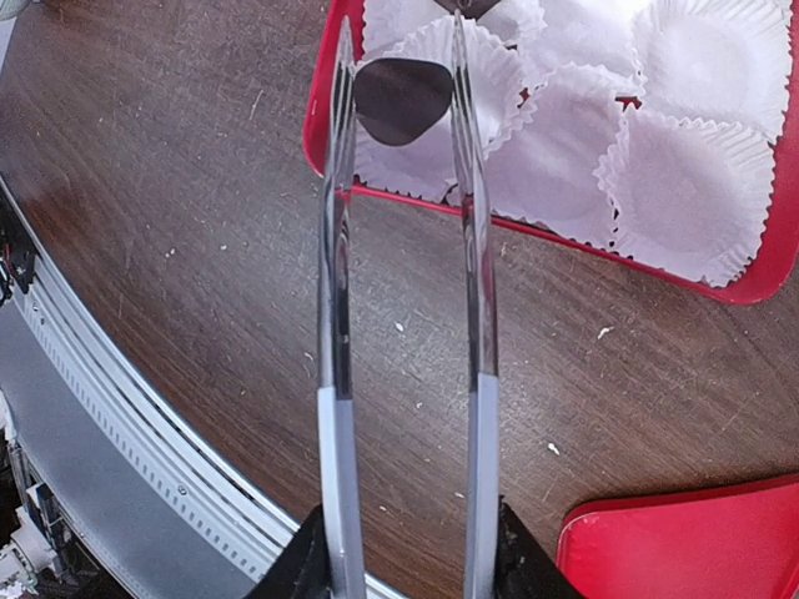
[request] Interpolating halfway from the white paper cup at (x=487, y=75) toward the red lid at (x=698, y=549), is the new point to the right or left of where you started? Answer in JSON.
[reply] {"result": "right"}
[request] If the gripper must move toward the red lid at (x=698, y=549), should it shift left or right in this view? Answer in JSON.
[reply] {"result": "right"}
